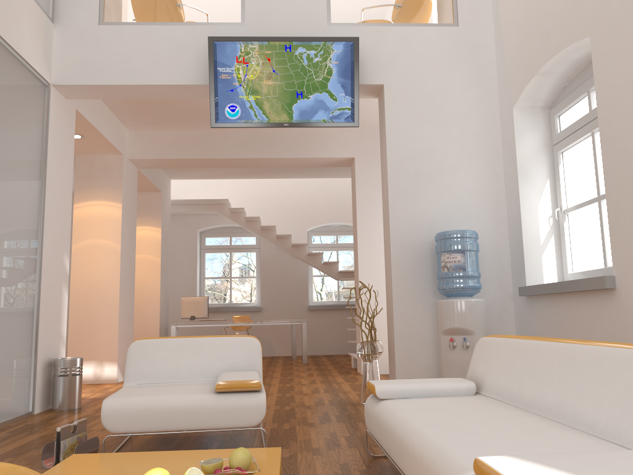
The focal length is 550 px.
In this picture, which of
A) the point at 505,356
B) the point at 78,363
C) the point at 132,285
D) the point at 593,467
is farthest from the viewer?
the point at 132,285

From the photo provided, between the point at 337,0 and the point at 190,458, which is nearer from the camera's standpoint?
the point at 190,458

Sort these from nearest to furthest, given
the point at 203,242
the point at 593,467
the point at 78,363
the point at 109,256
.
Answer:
1. the point at 593,467
2. the point at 78,363
3. the point at 109,256
4. the point at 203,242

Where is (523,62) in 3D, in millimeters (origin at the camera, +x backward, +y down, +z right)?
(-4769, -1525, 1799)

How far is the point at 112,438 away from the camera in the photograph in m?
3.70

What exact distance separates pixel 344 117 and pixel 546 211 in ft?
6.61

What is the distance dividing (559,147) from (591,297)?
1.63 m

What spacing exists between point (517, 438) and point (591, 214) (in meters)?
3.66

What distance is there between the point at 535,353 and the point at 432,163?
3045 millimetres

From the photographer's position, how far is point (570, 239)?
186 inches

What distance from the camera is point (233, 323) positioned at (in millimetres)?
9084

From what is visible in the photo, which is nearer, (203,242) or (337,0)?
(337,0)

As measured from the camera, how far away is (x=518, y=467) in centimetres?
128

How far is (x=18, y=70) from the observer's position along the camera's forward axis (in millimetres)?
4576

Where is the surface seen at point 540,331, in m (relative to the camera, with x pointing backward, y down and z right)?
(-4.52, 0.78, 1.85)

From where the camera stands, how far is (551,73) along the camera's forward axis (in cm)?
452

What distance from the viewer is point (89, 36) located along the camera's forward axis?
17.2 feet

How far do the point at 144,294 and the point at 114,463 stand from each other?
7156mm

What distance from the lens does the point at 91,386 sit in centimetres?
669

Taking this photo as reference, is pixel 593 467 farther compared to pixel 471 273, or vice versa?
pixel 471 273

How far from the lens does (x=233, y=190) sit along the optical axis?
1160cm

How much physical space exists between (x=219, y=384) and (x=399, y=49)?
3.74m

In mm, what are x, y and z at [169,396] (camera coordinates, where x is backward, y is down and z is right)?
(-3132, 906, -842)
